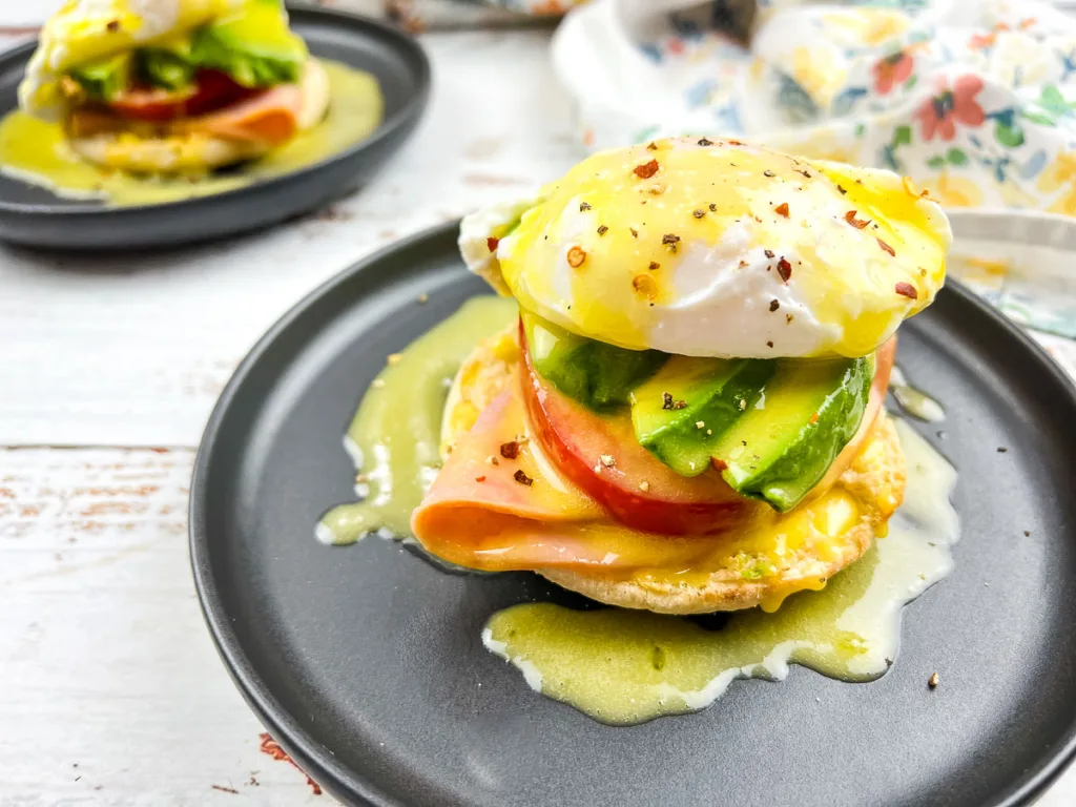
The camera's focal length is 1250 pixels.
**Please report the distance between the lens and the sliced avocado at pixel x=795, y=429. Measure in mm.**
220 mm

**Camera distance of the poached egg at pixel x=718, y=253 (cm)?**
21.9 cm

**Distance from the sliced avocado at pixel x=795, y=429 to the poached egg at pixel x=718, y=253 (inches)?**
1.3 in

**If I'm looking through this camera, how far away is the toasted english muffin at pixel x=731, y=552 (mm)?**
242 mm

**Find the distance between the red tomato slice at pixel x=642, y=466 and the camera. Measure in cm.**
23.7 cm

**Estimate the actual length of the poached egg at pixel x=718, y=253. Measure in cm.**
8.6 cm

